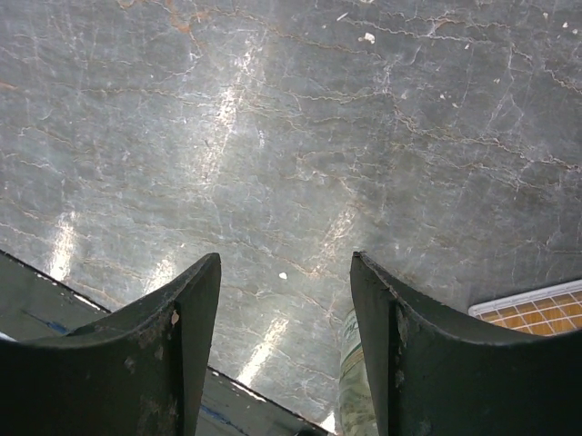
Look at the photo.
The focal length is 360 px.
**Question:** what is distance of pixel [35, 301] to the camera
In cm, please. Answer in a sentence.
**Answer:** Pixel [35, 301] sits 40 cm from the camera.

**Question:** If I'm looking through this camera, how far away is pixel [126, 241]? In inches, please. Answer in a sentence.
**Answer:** Measured from the camera, pixel [126, 241] is 14 in away.

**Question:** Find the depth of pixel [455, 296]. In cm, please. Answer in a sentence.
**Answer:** In camera coordinates, pixel [455, 296] has a depth of 30 cm.

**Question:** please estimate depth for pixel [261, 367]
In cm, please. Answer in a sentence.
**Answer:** The range from the camera to pixel [261, 367] is 37 cm.

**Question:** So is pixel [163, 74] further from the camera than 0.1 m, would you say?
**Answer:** Yes.

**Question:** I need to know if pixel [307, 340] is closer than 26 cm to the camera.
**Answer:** No.

